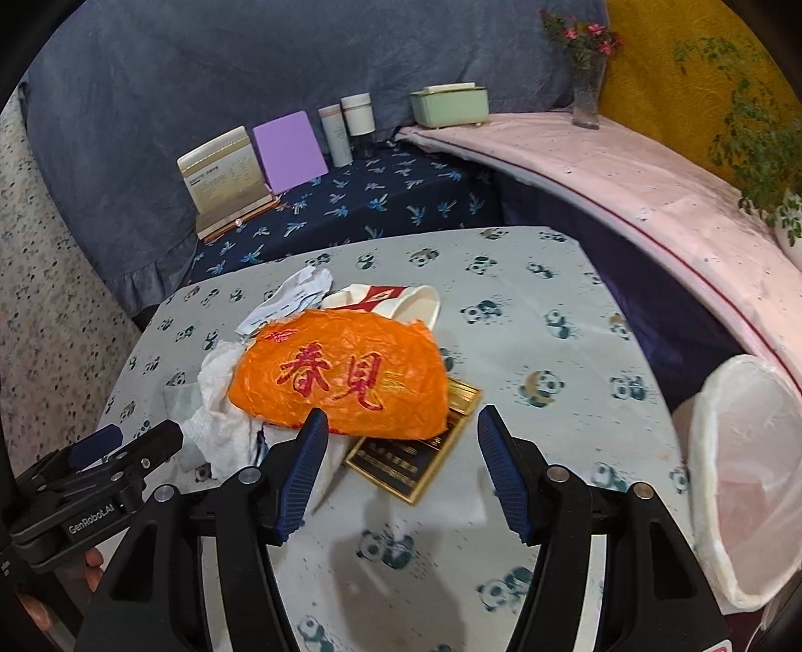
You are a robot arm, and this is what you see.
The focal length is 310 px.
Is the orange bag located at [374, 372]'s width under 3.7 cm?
no
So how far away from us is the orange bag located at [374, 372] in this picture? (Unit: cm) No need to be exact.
19 cm
